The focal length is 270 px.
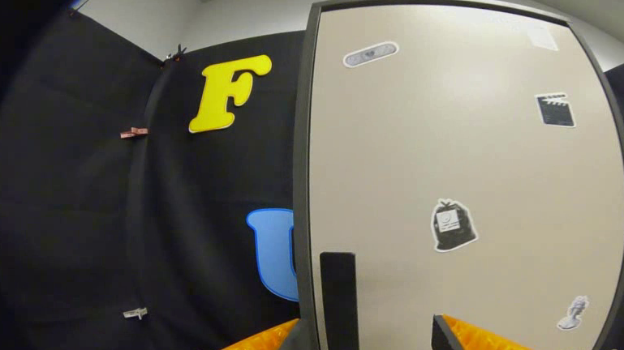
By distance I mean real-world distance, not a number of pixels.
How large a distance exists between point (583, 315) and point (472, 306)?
0.526 feet

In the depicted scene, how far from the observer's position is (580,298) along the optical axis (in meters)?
0.141

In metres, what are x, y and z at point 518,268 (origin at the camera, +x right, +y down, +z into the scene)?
(0.191, 0.097, 0.178)

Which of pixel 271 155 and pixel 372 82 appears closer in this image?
pixel 372 82

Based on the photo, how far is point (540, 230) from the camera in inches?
6.99

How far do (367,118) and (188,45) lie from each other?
1.060 meters

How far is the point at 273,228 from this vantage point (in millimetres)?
705

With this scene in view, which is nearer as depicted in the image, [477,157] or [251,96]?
[477,157]

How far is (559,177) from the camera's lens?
0.178 metres

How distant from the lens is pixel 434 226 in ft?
0.701

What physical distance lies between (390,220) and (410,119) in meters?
0.113

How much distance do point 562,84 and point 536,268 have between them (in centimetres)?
24.5

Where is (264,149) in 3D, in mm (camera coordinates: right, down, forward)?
(-139, -85, 755)

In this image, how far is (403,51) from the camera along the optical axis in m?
0.254

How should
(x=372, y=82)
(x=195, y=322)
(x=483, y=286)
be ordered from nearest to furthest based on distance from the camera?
1. (x=483, y=286)
2. (x=372, y=82)
3. (x=195, y=322)

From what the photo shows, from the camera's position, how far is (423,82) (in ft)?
0.791

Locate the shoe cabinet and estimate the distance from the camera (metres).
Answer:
(462, 214), 0.207 metres

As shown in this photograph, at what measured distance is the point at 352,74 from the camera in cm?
26.6
